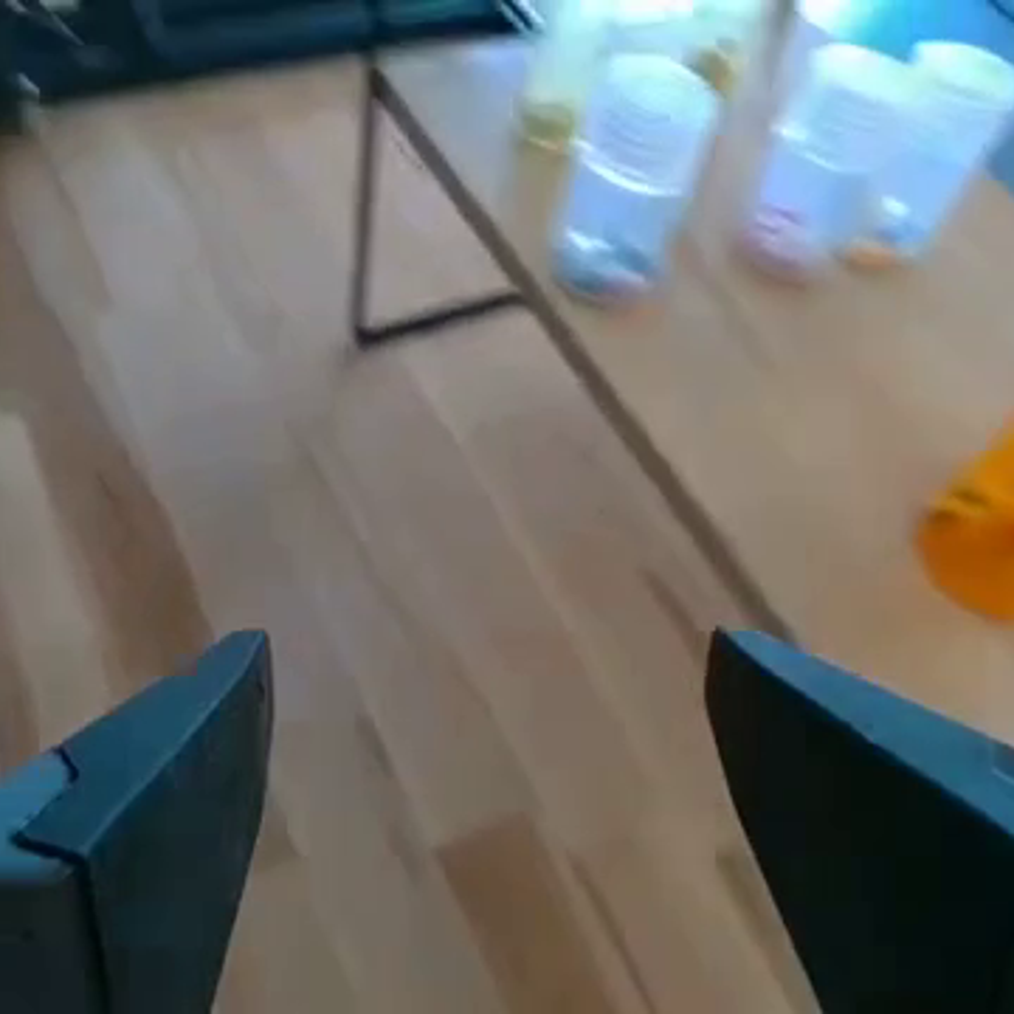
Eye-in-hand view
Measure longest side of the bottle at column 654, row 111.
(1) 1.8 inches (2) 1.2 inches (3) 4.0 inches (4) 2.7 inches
4
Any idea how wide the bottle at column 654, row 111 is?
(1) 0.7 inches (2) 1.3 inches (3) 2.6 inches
2
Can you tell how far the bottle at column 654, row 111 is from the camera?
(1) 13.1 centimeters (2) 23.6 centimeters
2
